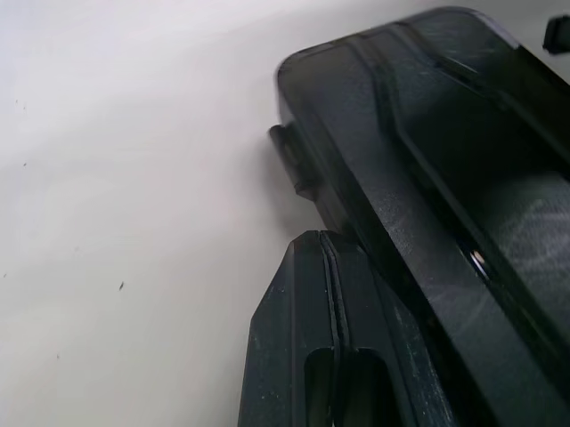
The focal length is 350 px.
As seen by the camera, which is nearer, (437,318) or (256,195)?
(437,318)

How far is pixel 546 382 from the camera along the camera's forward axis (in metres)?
0.063

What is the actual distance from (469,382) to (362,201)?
1.67 inches

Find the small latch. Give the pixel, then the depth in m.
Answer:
[290, 165], 0.110 m

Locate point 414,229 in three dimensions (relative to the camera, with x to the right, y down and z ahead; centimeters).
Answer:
(2.9, 0.3, 8.0)

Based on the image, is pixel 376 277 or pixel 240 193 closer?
pixel 376 277

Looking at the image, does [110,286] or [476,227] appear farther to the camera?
[110,286]

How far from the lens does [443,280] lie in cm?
7.4

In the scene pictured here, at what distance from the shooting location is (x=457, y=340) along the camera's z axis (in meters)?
0.068

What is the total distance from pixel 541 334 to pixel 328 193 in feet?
0.179

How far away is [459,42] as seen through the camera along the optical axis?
0.111 meters

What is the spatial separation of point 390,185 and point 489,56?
2.33 inches

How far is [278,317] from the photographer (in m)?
0.063

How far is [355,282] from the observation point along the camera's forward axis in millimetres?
67

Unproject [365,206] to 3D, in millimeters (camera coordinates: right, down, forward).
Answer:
(19, -2, 84)

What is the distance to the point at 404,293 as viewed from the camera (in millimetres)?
75

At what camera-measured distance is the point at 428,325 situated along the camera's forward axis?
71mm
